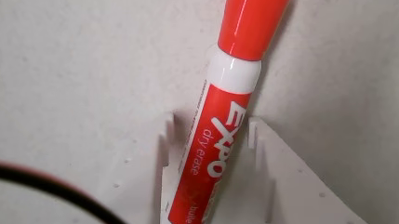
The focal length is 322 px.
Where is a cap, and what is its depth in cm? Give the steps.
Pixel: (255, 17)
Edges: (226, 2), (282, 16)
Apparent span = √((282 − 226)² + (16 − 2)²) = 58 px
Real span ≈ 1.9 cm
Depth = focal length × real span / apparent span = 322 × 1.9 / 58 = 10.5 cm
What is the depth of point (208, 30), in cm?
12.0
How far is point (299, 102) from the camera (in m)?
0.128
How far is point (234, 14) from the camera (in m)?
0.106
